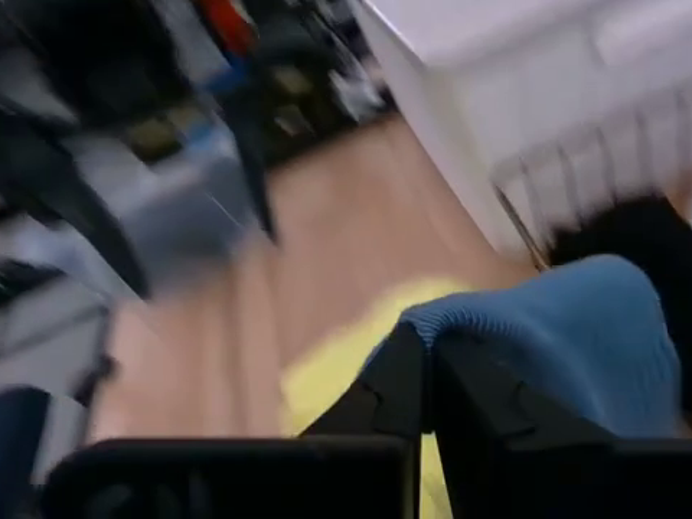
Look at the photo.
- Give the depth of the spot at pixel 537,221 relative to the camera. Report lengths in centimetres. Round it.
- 39 centimetres.
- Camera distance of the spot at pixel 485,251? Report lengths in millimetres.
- Roughly 432 millimetres from the viewpoint.
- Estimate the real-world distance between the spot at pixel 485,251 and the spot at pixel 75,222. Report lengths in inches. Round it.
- Roughly 13 inches.
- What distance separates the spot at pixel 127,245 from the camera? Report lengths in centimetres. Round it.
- Depth: 21 centimetres.
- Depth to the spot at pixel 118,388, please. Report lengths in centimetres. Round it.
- It's roughly 53 centimetres from the lens.
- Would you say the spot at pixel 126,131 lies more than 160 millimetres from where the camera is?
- yes
